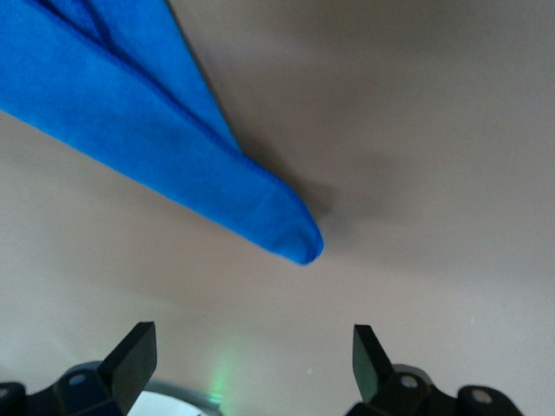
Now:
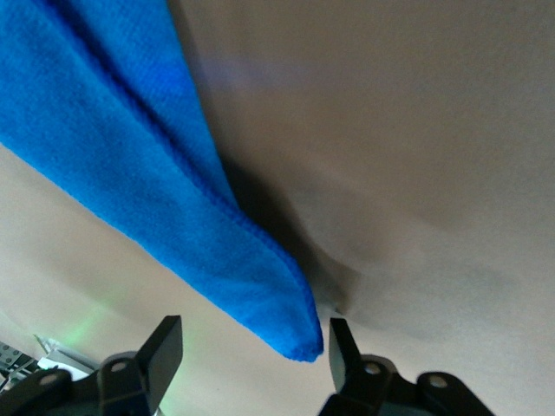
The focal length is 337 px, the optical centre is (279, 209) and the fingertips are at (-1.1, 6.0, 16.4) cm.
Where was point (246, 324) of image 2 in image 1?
[272, 249]
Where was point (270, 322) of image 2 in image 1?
[287, 242]
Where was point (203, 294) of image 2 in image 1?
[240, 233]
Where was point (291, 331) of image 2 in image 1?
[301, 241]
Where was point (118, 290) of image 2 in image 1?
[175, 278]
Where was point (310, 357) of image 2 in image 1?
[318, 253]
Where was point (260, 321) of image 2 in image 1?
[281, 244]
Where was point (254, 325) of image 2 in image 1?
[277, 248]
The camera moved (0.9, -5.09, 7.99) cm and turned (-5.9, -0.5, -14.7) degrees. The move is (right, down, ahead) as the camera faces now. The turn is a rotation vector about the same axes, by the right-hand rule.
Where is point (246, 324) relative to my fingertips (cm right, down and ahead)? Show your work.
Same point in image 1: (272, 249)
Lens distortion: small
Corrected for the turn = (272, 249) rotated by (5.9, 0.5, 14.7) degrees = (270, 212)
Shift in y = 212 − 324 = -112 px
Pixels from centre = 212 − 209 = 3 px
Depth = (focal length × move down − pixels from centre × move ahead) / shift = (337 × (-5.09) − 3 × 7.99) / (-112) = (-1715.33 − 23.97) / (-112) = -1739.3 / (-112) = 15.5 cm
Right of the camera = (x − centre x) × depth / focal length = (246 − 279) × 15.5 / 337 = -1.5 cm
Down from the camera = (y − centre y) × depth / focal length = (324 − 209) × 15.5 / 337 = 5.3 cm
From the fingertips = (right, down, depth) − fingertips = (-1.5, 5.3, 15.5) − (-1.1, 6.0, 16.4) = (-0.4, -0.7, -0.9) cm
Between the fingers? yes
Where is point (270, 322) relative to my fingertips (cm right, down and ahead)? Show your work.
Same point in image 1: (287, 242)
Lens distortion: small
Corrected for the turn = (287, 242) rotated by (5.9, 0.5, 14.7) degrees = (286, 209)
Shift in y = 209 − 322 = -113 px
Pixels from centre = 209 − 209 = 0 px
Depth = (focal length × move down − pixels from centre × move ahead) / shift = (337 × (-5.09) − 0 × 7.99) / (-113) = (-1715.33 − 0) / (-113) = -1715.33 / (-113) = 15.2 cm
Right of the camera = (x − centre x) × depth / focal length = (270 − 279) × 15.2 / 337 = -0.4 cm
Down from the camera = (y − centre y) × depth / focal length = (322 − 209) × 15.2 / 337 = 5.1 cm
From the fingertips = (right, down, depth) − fingertips = (-0.4, 5.1, 15.2) − (-1.1, 6.0, 16.4) = (0.7, -0.9, -1.2) cm
Between the fingers? yes
